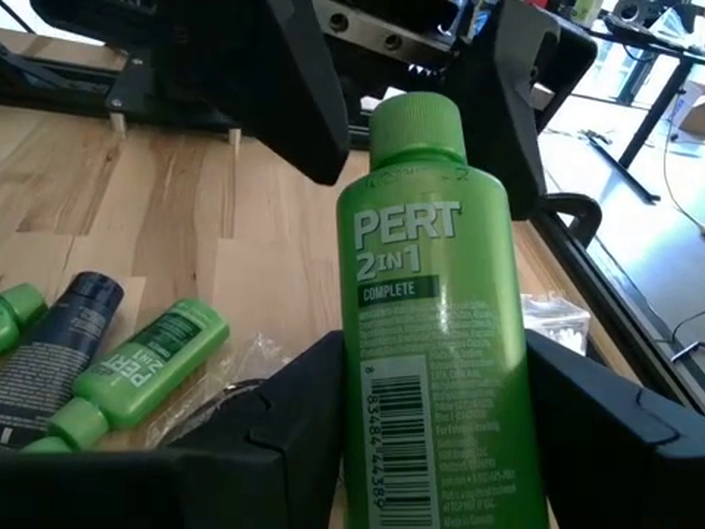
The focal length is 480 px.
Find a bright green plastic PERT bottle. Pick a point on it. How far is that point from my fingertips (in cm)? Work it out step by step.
Where the fingertips would meet: pixel (439, 346), depth ~ 10.9 cm
Bright green plastic PERT bottle: pixel (439, 448), depth ~ 8.1 cm
Forward = object depth - fingertip depth = 8.1 - 10.9 = -2.8 cm
Right of the fingertips ~ -0.3 cm
Down from the fingertips ~ 1.3 cm
Straight-line distance = sqrt(forward**2 + right**2 + down**2) = sqrt((-2.8)**2 + (-0.3)**2 + 1.3**2) = 3.1 cm
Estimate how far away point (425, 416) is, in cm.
8.3
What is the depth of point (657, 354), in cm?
37.2
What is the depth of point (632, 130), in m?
3.53
